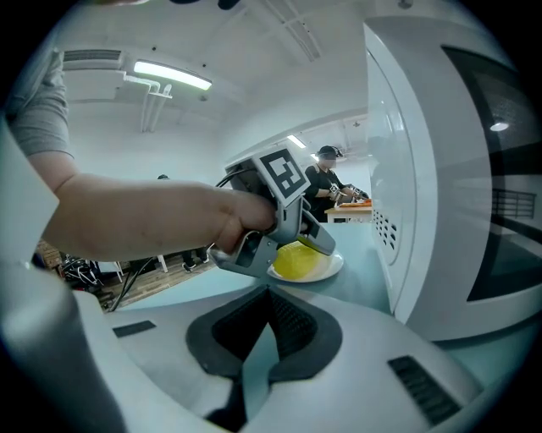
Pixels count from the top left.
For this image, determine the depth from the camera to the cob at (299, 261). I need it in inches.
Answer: About 7.9 in from the camera.
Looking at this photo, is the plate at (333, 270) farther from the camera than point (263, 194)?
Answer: Yes
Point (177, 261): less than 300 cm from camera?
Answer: Yes
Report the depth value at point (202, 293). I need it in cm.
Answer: 18.7 cm from the camera.
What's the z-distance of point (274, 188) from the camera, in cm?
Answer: Somewhere near 13.0 cm.
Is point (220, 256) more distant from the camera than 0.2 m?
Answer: No
